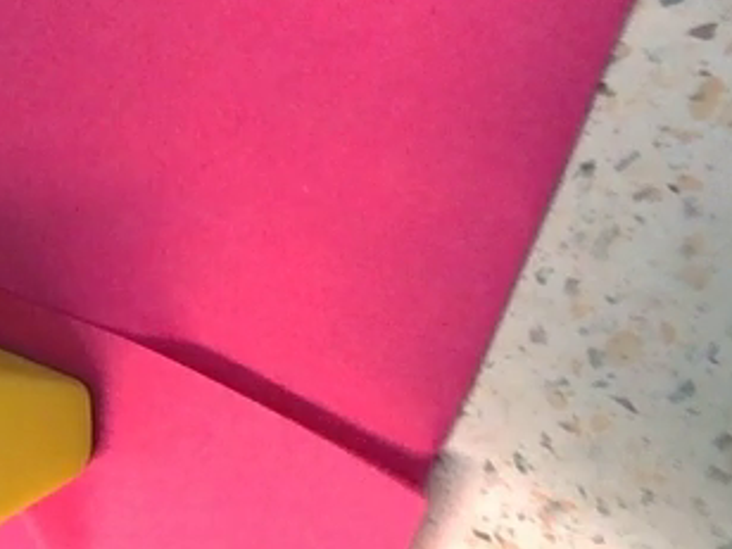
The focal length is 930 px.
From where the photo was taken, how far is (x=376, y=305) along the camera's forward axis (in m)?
0.147

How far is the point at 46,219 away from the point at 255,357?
5.1 cm

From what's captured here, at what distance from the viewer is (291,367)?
0.153m

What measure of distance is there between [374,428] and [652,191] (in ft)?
0.174

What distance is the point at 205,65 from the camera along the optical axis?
161mm

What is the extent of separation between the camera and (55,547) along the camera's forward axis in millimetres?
170

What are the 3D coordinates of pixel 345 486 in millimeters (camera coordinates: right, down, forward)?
(-3, 33, 147)

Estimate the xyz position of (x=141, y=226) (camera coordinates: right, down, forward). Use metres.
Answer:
(-0.040, -0.009, 0.164)

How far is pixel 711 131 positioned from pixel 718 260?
0.054ft

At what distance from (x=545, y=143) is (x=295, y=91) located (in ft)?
0.137

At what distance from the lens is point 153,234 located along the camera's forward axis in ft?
0.536

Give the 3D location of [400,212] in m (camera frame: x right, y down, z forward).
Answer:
(0.005, -0.009, 0.146)

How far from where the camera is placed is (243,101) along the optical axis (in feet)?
0.518

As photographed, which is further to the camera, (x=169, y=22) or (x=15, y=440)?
(x=169, y=22)

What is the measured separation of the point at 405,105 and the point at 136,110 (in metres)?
0.051

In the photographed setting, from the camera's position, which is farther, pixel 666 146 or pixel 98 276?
pixel 98 276

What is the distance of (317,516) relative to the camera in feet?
0.487

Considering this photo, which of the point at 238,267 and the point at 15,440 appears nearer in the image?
the point at 15,440

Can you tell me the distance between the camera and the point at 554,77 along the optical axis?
13.7 cm

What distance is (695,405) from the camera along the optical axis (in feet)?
0.417

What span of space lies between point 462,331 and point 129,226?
0.063 m
